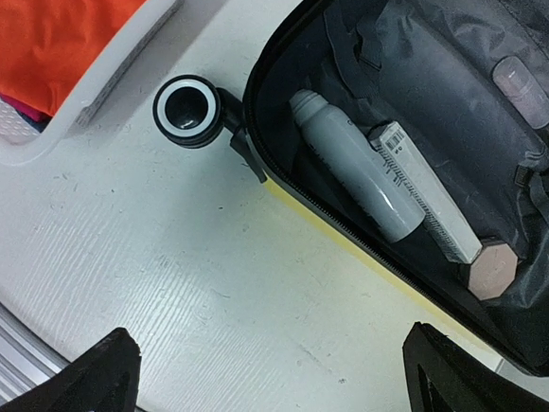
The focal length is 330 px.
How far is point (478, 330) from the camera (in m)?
0.18
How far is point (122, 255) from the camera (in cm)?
26.1
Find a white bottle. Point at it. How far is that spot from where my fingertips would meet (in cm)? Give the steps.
Where the fingertips would meet: pixel (273, 348), depth ~ 9.4 cm
White bottle: pixel (342, 147), depth ~ 26.0 cm
Forward = object depth - fingertip depth = 26.0 - 9.4 = 16.6 cm
Right of the fingertips ~ 5.7 cm
Down from the fingertips ~ -8.2 cm
Distance = sqrt(forward**2 + right**2 + down**2) = sqrt(16.6**2 + 5.7**2 + (-8.2)**2) = 19.4 cm
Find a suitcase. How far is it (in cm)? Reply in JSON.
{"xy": [401, 40], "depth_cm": 31.8}
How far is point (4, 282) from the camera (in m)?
0.23
